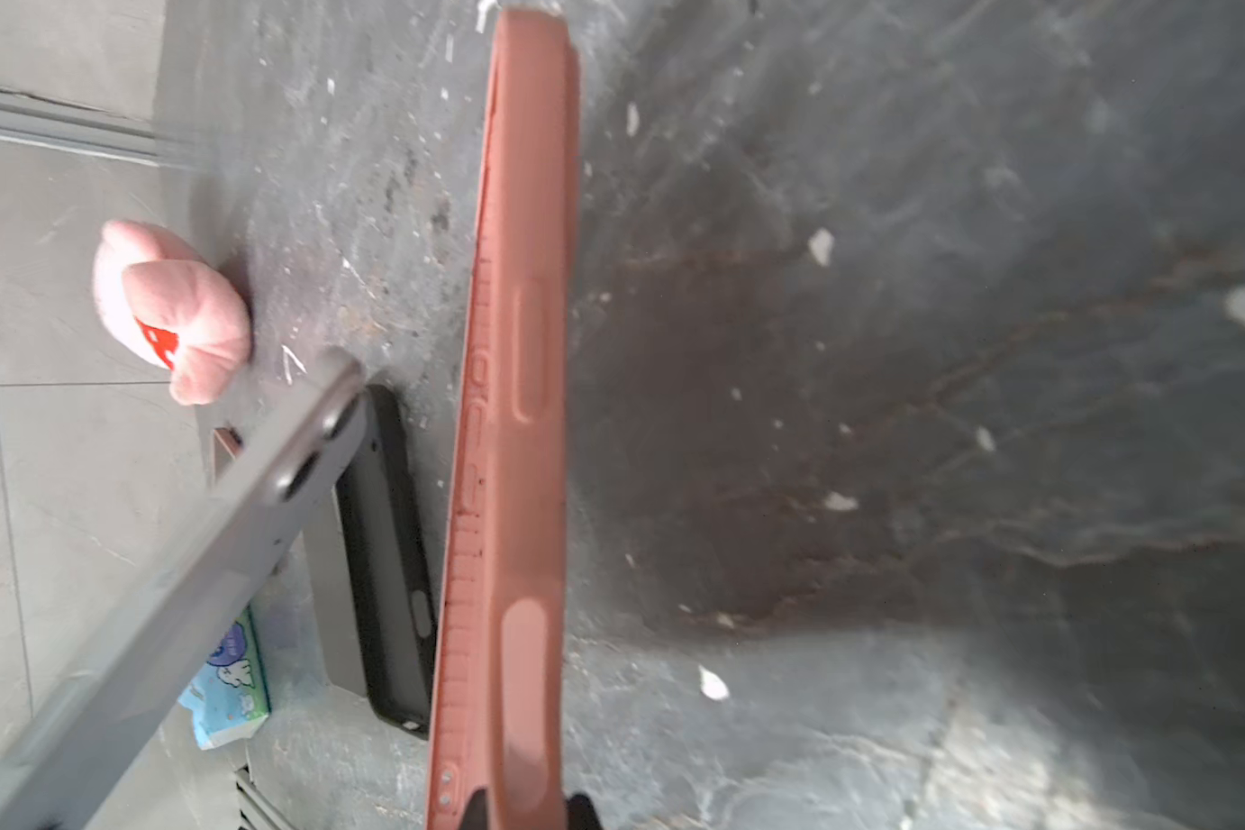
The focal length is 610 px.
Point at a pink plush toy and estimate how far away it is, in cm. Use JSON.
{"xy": [168, 302], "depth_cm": 38.5}
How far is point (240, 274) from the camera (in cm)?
44.8
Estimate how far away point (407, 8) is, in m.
0.225
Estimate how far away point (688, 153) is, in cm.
13.7
